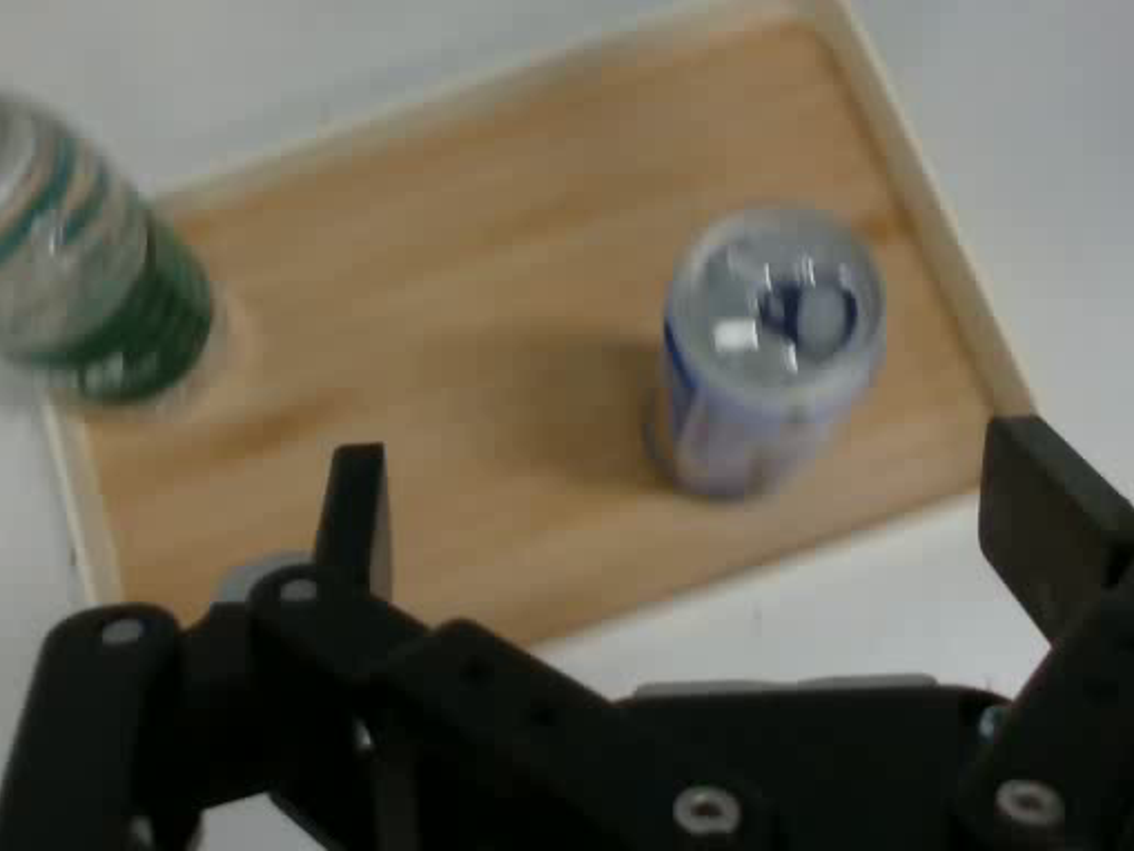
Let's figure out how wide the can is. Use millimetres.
About 50 mm.
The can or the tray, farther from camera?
The tray.
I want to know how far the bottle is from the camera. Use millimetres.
About 331 mm.
